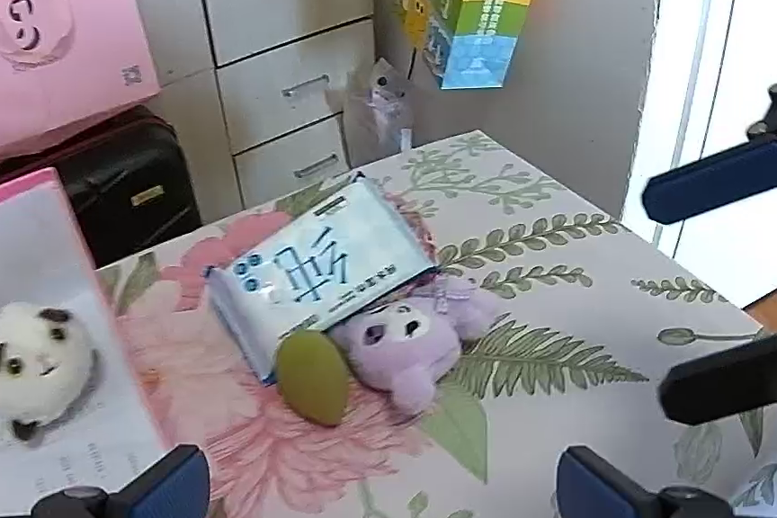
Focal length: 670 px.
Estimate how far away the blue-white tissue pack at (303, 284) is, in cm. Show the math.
True size ≈ 12.9 cm
Edges: (229, 332), (405, 220)
Size in the image = √((405 - 229)² + (332 - 220)²) = 209 px
Distance from the camera = focal length × true size / size in the image = 670 × 12.9 / 209 = 41.4 cm
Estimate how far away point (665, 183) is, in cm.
20.4
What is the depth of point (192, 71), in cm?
108.7
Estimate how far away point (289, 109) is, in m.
1.259
